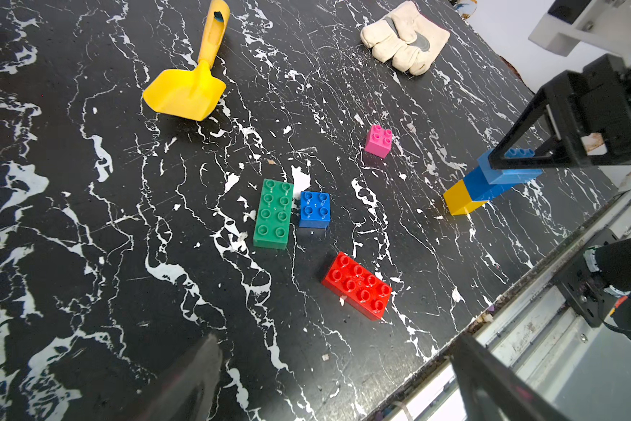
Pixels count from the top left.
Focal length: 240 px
Looking at the image, the small dark blue brick at (314, 209) is positioned relative to the small pink brick at (379, 140) in this vertical direction: down.
Given the long red brick at (357, 286) and the long green brick at (272, 213), the object closer to the gripper's fingertips is the long red brick.
In the image, the sideways direction toward the small pink brick at (379, 140) for the gripper is right.
From the jaws, the small dark blue brick at (314, 209) is off to the left as seen in the photo.
